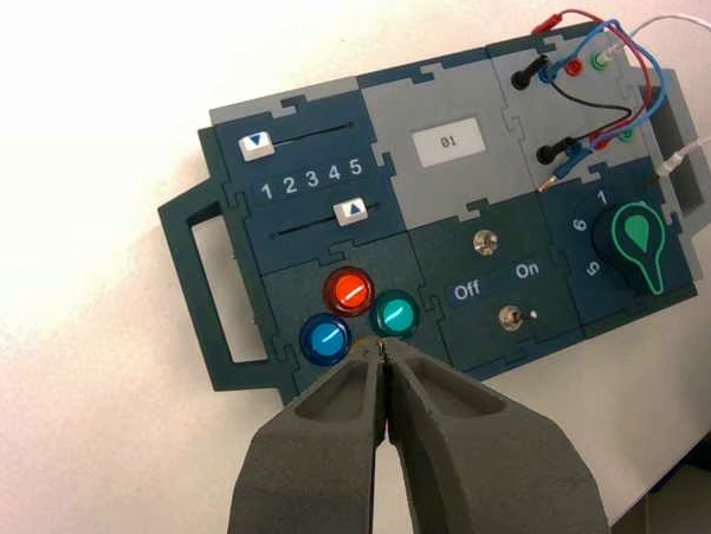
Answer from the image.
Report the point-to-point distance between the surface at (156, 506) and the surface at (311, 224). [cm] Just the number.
23.9
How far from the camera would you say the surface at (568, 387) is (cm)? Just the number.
44.5
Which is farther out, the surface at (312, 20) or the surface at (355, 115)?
surface at (312, 20)
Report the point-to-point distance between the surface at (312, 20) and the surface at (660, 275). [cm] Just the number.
33.9
